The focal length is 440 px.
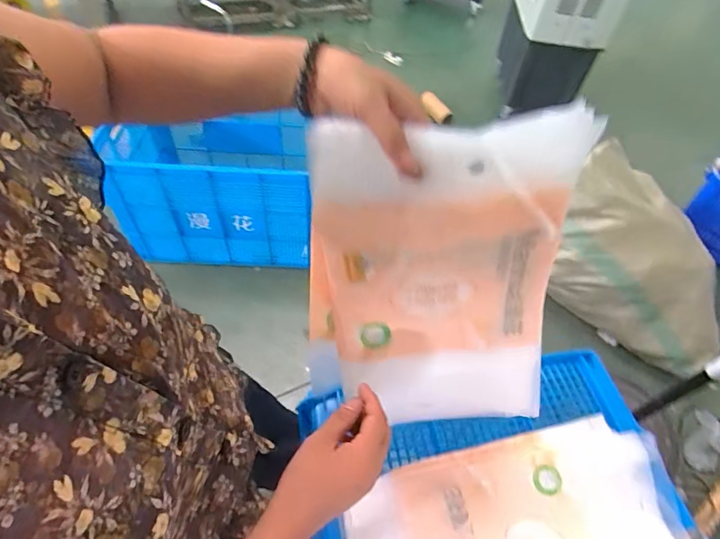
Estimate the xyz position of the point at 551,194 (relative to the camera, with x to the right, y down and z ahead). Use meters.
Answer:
(0.168, -0.065, 0.383)

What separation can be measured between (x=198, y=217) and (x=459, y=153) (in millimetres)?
1339

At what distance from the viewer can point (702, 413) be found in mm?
1486

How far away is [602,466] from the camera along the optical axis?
58.6 cm

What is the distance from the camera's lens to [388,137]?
13.79 inches

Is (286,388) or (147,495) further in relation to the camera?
(286,388)

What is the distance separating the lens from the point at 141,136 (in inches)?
72.03

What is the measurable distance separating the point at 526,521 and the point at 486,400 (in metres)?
0.17

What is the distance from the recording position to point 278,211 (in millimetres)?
1499

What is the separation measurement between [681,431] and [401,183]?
160.6cm

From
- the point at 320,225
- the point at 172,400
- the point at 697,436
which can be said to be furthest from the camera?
the point at 697,436

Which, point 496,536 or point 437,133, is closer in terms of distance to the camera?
point 437,133

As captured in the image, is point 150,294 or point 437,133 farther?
point 437,133

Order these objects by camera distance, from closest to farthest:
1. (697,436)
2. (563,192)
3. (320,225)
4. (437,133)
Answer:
(437,133) → (563,192) → (320,225) → (697,436)

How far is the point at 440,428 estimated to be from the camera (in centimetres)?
65.7

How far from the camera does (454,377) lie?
53.5cm

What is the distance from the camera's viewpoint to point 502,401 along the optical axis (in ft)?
1.76

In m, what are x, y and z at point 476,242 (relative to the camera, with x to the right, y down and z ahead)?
(0.113, -0.026, 0.424)

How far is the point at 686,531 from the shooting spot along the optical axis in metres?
0.57

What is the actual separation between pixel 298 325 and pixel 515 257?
1209 millimetres

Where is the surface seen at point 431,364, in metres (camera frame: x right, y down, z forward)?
(0.088, 0.118, 0.538)

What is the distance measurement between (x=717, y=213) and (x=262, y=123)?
76.10 inches

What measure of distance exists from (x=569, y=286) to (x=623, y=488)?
1110 millimetres
